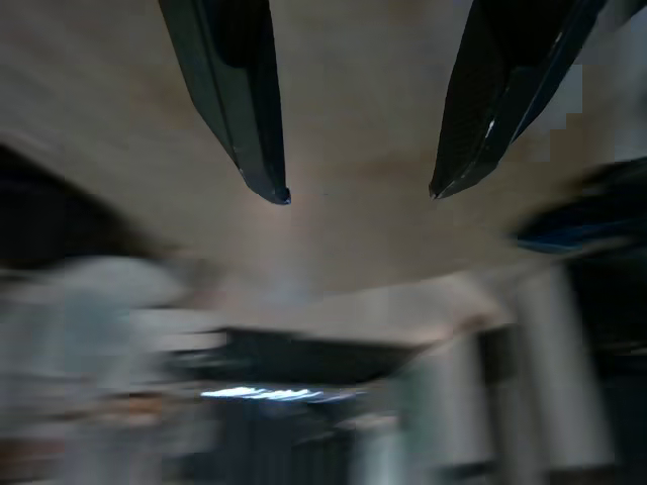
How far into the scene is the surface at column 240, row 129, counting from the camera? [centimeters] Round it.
Roughly 8 centimeters.
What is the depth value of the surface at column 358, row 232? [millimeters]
Estimated at 737 millimeters.
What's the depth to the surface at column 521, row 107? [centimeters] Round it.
Approximately 7 centimeters.
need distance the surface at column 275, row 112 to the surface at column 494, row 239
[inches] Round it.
Roughly 29 inches.
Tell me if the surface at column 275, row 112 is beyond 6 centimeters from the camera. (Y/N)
Y
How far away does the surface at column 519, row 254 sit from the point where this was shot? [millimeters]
Approximately 805 millimeters.
